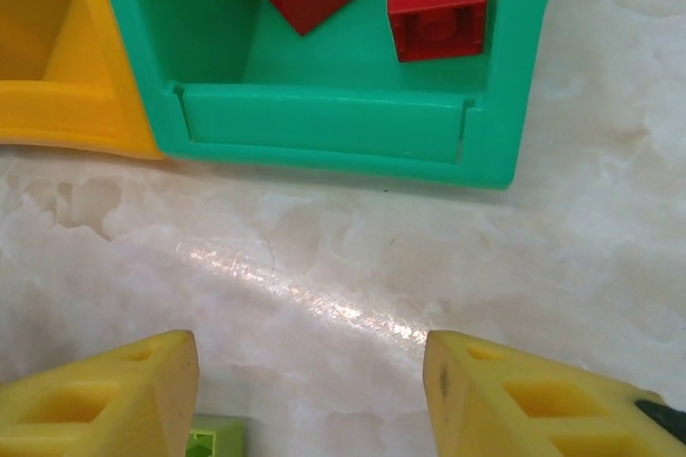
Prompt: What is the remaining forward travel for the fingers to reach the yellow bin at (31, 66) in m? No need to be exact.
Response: Roughly 0.17 metres

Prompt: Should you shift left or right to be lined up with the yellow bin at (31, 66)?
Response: Left

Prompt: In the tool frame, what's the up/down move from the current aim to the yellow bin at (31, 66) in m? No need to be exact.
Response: Up 0.02 metres

